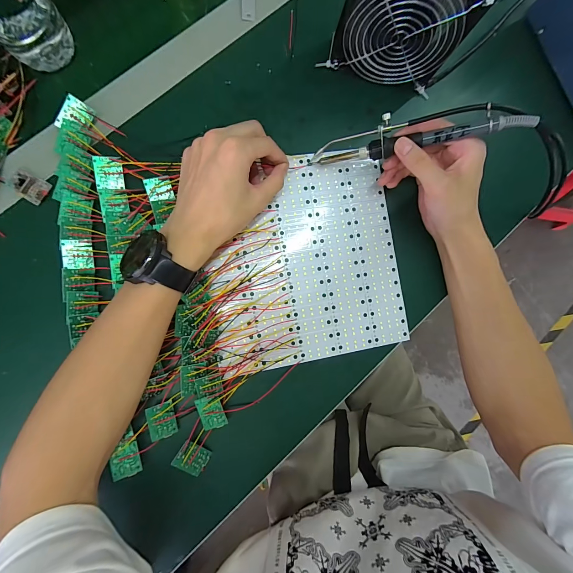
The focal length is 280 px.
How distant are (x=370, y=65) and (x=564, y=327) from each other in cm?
153.7

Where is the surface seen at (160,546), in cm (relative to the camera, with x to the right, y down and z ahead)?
(-13.6, 28.1, 30.6)

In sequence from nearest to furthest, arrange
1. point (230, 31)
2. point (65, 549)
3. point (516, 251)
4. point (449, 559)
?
point (65, 549) → point (449, 559) → point (230, 31) → point (516, 251)

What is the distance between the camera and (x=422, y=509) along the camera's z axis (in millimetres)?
322

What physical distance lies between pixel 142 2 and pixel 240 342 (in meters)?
0.487

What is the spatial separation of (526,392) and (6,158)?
1.972 feet

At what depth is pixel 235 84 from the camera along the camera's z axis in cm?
32.7

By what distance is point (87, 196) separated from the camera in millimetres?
293

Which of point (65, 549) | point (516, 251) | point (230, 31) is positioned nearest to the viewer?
point (65, 549)

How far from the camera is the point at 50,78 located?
1.056ft

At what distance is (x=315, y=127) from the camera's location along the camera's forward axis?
33.6 centimetres

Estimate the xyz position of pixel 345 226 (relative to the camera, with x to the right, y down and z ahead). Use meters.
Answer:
(0.070, -0.072, 0.339)

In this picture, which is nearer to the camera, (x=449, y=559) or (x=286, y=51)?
(x=449, y=559)

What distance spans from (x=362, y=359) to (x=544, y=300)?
4.262 ft

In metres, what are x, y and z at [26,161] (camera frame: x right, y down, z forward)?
(-0.273, -0.132, 0.298)

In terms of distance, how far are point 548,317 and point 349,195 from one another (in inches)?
54.32

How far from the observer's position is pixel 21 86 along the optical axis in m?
0.303

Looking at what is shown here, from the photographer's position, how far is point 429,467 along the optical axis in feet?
1.445

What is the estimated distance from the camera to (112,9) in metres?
0.378

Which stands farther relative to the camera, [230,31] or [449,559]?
[230,31]

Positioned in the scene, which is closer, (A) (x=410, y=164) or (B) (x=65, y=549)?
(B) (x=65, y=549)

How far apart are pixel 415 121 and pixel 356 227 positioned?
0.119m

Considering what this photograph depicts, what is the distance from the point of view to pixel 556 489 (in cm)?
25.7
